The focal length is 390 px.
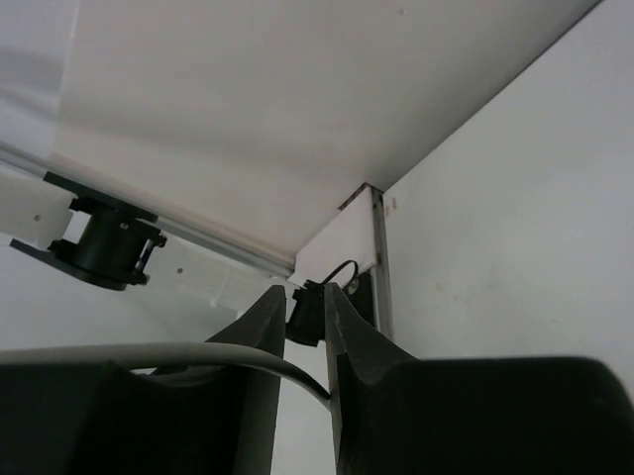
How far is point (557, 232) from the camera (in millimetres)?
396

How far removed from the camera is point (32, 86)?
0.658 m

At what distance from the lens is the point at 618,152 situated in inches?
14.71

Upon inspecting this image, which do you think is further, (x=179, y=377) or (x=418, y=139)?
(x=418, y=139)

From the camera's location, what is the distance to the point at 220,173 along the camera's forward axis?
773 mm

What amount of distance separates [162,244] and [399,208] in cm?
38.6

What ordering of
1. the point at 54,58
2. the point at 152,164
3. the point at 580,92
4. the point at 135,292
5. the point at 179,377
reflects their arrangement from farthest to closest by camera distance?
the point at 135,292
the point at 152,164
the point at 54,58
the point at 580,92
the point at 179,377

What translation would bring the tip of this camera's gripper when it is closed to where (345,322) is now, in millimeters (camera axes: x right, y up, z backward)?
(12, -2, 47)

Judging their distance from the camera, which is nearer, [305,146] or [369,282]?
[369,282]

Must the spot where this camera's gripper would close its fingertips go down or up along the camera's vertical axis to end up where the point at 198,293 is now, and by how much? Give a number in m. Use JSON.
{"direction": "down", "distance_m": 0.045}

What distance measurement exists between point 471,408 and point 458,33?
65.7 centimetres

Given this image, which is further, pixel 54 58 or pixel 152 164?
pixel 152 164

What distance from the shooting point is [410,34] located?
1.887ft

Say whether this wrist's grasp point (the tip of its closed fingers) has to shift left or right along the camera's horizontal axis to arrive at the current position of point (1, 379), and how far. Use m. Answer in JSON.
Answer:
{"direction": "left", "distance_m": 0.022}

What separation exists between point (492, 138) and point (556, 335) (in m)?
0.291

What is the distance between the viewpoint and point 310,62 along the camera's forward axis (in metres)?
0.608

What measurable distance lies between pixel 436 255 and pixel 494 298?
0.120m

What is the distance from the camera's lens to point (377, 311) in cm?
58.9

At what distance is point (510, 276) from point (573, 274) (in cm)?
6.6

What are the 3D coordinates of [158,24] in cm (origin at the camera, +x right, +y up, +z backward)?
(-23.3, 31.5, -56.4)

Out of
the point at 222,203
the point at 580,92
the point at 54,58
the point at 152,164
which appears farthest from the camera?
the point at 222,203

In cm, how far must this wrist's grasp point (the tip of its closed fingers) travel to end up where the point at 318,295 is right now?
40.7

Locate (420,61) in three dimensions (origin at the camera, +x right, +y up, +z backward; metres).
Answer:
(0.158, 0.278, -0.605)

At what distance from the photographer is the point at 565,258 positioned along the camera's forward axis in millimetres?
378

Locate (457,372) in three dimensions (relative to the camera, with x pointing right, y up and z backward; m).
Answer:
(0.012, -0.011, -0.033)

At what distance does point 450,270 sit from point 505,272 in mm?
82

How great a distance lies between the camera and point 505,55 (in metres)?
0.594
